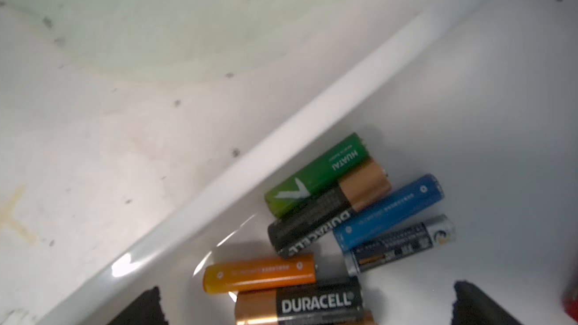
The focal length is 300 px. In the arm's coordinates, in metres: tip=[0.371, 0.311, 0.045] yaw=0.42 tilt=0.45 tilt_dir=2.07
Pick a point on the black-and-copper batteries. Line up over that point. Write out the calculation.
Black-and-copper batteries: pixel (306, 301)
Where the gripper would land: (301, 264)
Gap right in the image: about 0.002 m
Gap up in the image: about -0.012 m
Image right, in the arm's axes = (cos(yaw), sin(yaw)) = (cos(0.42), sin(0.42)) = (0.913, 0.408)
Image up, in the arm's axes = (-sin(yaw), cos(yaw)) = (-0.408, 0.913)
Move = gap right * image right + gap up * image up = 0.002 * (0.913, 0.408) + (-0.012) * (-0.408, 0.913) = (0.007, -0.010) m
New position = tip + move = (0.371, 0.311) + (0.007, -0.010) = (0.378, 0.301) m
Distance to move = sqrt(0.007^2 + (-0.010)^2) = 0.012 m
Lined up to begin with (within 0.02 m)? 0.012 < 0.02, so yes
